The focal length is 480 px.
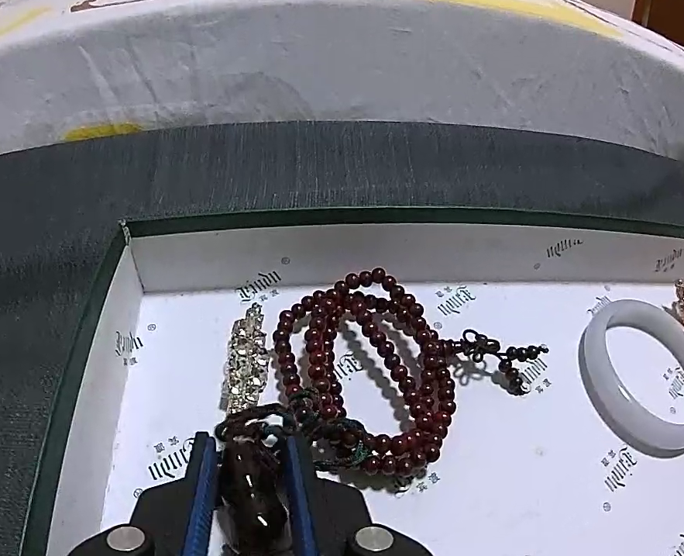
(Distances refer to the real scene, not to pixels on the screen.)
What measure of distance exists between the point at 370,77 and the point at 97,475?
0.305 metres

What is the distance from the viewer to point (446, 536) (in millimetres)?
119

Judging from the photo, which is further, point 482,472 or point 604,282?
point 604,282

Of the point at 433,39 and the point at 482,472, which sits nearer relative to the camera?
the point at 482,472

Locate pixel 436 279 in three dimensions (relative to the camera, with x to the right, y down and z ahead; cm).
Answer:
(3.8, 0.0, 18.8)

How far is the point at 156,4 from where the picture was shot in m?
0.323

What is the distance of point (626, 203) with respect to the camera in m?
0.281

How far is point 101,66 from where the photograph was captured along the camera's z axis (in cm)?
30.4

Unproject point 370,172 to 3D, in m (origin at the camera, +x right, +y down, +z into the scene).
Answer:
(0.018, -0.061, 0.273)

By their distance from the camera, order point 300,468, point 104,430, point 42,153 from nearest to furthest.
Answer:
point 300,468 → point 104,430 → point 42,153

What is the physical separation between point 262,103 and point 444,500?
0.288m

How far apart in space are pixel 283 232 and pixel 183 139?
0.174 metres

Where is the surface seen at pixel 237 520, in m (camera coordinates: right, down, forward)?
(-0.024, 0.060, 0.105)

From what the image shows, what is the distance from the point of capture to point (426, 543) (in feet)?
0.384

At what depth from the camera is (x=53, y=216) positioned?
9.02 inches

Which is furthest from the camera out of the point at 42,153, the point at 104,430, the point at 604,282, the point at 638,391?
the point at 42,153

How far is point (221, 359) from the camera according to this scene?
6.15 inches

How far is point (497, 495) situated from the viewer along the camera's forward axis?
0.423 feet

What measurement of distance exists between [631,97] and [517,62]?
116 millimetres

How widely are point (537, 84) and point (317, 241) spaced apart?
0.882 feet

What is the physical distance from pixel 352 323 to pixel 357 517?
9.4 cm

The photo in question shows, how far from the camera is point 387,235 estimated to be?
0.173 meters

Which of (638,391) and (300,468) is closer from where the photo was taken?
(300,468)
